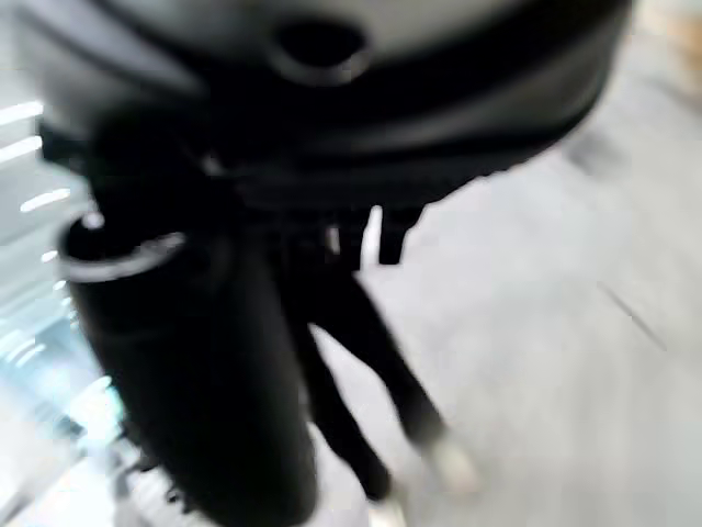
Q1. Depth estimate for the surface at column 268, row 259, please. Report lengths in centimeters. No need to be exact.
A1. The depth is 7 centimeters.

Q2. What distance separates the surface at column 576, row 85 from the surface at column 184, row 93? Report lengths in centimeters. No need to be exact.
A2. Looks like 6 centimeters.

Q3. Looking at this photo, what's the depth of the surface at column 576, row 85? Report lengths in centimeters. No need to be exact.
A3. Around 5 centimeters.

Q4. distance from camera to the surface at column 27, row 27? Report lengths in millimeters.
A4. Close to 40 millimeters.

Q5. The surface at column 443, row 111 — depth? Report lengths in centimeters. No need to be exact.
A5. Looks like 5 centimeters.

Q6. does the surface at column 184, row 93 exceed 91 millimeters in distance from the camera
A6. no

